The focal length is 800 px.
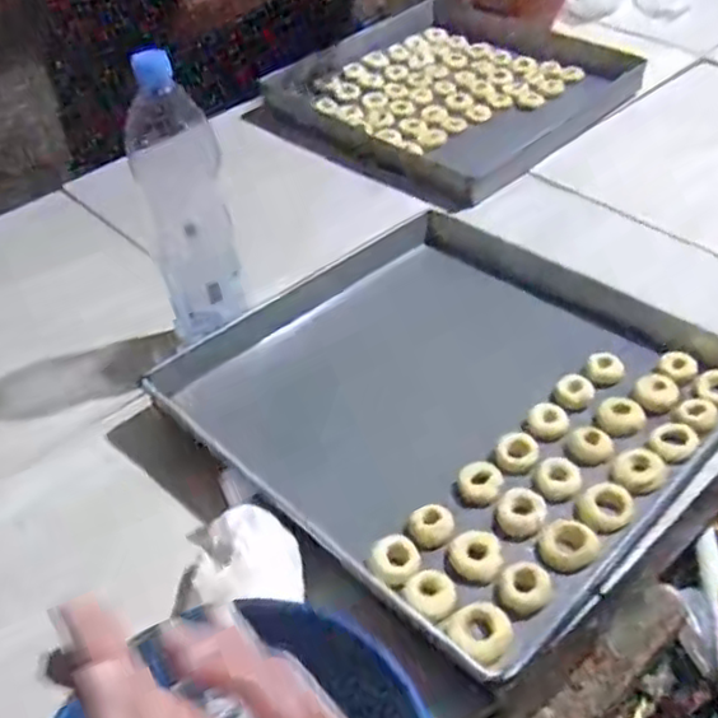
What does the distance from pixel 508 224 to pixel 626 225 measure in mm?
170

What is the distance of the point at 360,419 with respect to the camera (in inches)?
40.74

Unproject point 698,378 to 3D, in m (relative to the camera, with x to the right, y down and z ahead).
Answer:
(0.351, 0.020, 0.815)

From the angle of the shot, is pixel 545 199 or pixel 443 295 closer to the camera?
pixel 443 295

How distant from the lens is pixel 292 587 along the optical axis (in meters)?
0.650

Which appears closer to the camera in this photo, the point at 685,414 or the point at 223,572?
the point at 223,572

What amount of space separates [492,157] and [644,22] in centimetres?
69.4

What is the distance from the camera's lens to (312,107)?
4.339 feet

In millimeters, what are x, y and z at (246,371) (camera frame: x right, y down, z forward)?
(-137, 15, 969)

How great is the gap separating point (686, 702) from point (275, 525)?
434 mm

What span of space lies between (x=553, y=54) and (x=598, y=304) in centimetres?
72.8

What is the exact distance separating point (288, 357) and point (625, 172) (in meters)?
1.110

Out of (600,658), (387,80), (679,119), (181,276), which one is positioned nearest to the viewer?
(600,658)

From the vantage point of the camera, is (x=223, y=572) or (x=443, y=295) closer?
(x=223, y=572)

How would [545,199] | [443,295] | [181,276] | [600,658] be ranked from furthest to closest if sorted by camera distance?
1. [545,199]
2. [443,295]
3. [181,276]
4. [600,658]

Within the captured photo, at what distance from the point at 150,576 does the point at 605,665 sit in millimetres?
482

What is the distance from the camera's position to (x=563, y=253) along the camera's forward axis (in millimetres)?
1185

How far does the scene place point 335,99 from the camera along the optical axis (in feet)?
4.428

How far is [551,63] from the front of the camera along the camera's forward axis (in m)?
1.392

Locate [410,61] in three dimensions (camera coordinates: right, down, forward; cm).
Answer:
(9.3, -53.8, 144.0)

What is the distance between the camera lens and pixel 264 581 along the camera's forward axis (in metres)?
0.641

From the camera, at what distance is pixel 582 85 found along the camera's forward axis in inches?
53.84

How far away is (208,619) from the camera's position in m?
0.332
